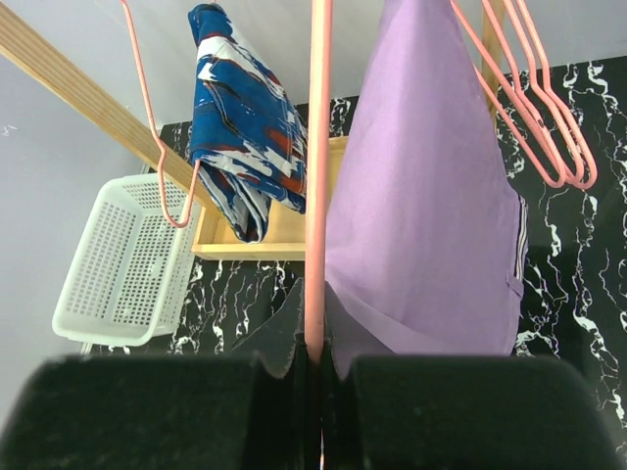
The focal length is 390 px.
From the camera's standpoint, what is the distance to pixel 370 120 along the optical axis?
0.193 m

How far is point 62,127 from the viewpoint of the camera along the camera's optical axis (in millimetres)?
865

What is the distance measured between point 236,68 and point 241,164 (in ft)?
0.432

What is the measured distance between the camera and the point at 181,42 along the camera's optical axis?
0.755 meters

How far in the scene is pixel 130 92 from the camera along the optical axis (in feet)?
3.039

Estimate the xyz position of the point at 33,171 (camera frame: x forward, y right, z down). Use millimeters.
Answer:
(810, -606, -144)

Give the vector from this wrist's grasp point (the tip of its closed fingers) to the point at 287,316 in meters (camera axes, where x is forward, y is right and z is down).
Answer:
(-0.046, -0.006, 0.001)

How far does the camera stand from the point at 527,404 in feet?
0.102

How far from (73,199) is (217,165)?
0.612m

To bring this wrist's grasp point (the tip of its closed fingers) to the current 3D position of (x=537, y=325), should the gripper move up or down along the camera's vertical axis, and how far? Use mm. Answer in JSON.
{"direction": "down", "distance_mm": 106}

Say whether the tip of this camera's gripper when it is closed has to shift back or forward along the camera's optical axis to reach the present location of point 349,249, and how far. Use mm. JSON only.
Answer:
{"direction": "forward", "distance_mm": 26}

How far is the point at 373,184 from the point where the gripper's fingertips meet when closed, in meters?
0.064

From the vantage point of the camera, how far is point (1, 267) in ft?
2.480

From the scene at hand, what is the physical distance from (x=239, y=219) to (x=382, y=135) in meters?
0.387

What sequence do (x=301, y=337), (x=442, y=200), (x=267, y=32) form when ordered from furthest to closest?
(x=267, y=32)
(x=442, y=200)
(x=301, y=337)

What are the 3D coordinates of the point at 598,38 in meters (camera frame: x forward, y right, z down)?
(0.637, 0.471, -0.337)

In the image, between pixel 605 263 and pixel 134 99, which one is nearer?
pixel 605 263

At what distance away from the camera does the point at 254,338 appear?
0.089 meters

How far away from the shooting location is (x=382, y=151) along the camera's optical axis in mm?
186

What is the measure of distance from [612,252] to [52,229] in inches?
42.02

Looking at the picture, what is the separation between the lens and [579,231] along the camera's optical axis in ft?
1.901

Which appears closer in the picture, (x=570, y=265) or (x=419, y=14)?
(x=419, y=14)

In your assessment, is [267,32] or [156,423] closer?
[156,423]

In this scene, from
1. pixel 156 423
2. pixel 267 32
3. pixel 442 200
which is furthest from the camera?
pixel 267 32

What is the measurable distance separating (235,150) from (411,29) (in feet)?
1.097

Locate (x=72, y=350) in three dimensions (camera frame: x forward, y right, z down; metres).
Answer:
(0.896, -0.577, 0.262)

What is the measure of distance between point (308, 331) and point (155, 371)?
60 millimetres
